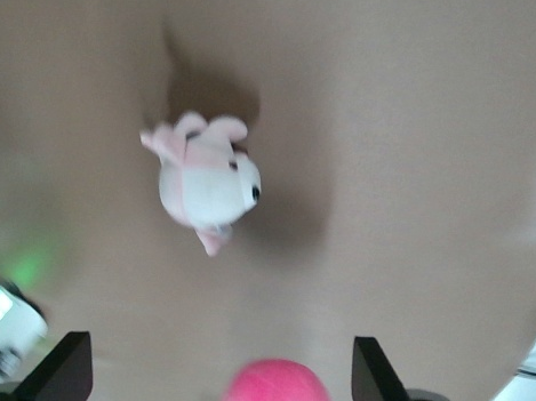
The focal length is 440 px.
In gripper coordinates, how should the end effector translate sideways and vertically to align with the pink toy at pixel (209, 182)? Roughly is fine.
The alignment correction needed for the pink toy at pixel (209, 182) in the tool frame is 4 centimetres to the left and 4 centimetres up.

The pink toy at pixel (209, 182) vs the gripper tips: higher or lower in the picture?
The pink toy at pixel (209, 182) is higher in the picture.

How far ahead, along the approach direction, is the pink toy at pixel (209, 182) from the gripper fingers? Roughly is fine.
The forward distance from the fingertips along the approach axis to the pink toy at pixel (209, 182) is 40 centimetres.

